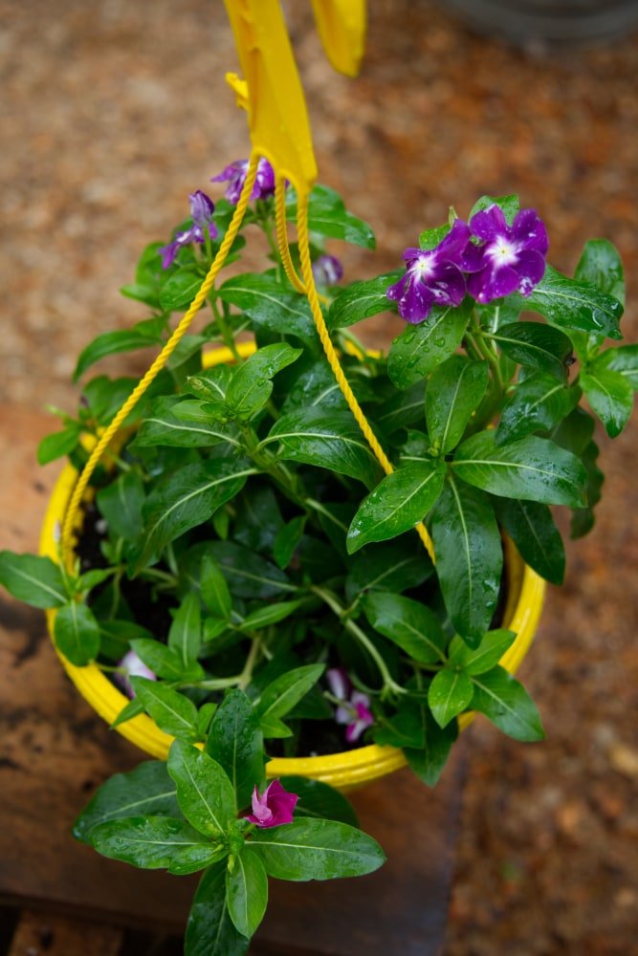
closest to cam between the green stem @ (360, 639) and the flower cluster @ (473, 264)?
the flower cluster
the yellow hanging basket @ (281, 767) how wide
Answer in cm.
20 centimetres
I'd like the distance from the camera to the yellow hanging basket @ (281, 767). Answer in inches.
24 inches
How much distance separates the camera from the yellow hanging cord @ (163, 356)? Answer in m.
0.55 metres
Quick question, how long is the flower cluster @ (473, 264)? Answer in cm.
6 centimetres
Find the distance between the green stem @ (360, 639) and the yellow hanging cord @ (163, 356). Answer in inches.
7 inches
